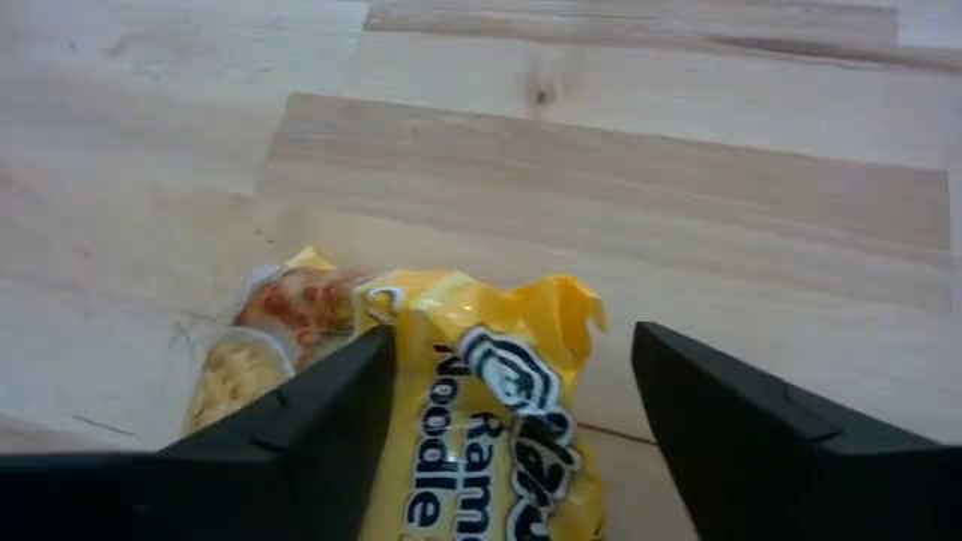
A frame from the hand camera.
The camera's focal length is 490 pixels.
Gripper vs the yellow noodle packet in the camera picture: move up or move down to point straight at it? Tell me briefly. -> Down, in the camera frame.
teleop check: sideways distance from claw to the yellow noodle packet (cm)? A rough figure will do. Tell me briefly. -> My estimate is 1 centimeter to the left.
